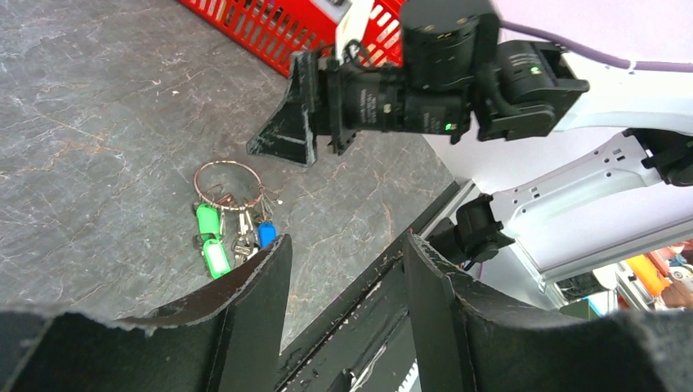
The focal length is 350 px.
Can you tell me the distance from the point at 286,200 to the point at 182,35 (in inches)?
11.83

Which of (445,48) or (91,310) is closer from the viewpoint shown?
(445,48)

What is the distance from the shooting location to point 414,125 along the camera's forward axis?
311mm

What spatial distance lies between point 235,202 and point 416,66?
11.40 inches

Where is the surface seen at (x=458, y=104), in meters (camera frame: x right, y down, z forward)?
(0.088, -0.076, 0.290)

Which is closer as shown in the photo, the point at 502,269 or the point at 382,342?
the point at 382,342

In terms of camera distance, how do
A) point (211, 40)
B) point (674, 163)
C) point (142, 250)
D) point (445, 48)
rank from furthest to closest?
1. point (211, 40)
2. point (674, 163)
3. point (142, 250)
4. point (445, 48)

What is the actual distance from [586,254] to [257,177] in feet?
2.43

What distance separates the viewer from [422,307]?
0.10m

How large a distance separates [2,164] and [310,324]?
346 millimetres

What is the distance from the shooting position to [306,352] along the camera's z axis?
41.2cm

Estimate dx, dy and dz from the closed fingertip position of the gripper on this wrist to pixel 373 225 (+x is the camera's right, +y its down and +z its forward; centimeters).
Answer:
(3.8, 2.9, 43.6)

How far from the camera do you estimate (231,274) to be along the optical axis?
0.10 meters

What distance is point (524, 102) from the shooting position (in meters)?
0.28

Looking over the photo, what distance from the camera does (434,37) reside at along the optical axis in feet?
0.78

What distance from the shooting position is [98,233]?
340 mm

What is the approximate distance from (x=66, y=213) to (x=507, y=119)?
407 mm

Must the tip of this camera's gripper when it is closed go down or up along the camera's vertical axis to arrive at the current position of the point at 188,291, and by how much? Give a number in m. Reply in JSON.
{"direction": "down", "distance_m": 0.080}

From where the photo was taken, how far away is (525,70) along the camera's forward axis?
0.28 m

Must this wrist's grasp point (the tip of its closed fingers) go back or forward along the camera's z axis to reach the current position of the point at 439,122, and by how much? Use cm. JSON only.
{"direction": "forward", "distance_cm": 15.4}

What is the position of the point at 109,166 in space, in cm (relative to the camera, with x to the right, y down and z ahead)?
(-26.1, -3.3, 37.6)

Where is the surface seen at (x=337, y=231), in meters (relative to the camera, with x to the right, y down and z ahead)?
(-0.023, 0.052, 0.529)

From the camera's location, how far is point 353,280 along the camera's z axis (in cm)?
50.5

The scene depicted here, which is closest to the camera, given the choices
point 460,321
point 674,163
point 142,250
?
point 460,321

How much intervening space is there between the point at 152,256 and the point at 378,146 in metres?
0.46

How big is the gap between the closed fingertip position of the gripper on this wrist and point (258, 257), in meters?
0.05

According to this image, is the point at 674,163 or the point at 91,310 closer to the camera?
the point at 91,310
